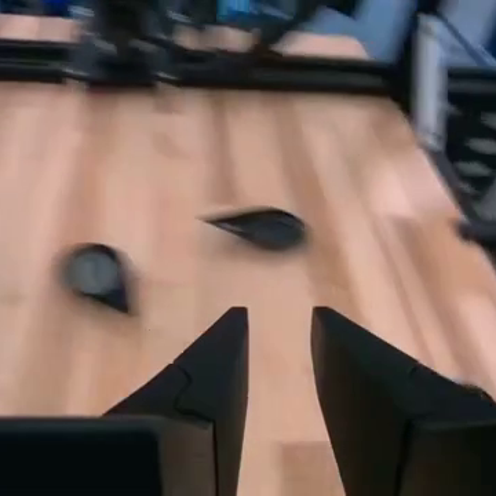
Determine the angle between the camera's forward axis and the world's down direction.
42°

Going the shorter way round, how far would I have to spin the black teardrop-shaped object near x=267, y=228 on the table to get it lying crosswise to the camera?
3°

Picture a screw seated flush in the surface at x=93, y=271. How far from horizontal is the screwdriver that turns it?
82°

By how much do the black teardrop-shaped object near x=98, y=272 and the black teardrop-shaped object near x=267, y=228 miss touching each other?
84mm

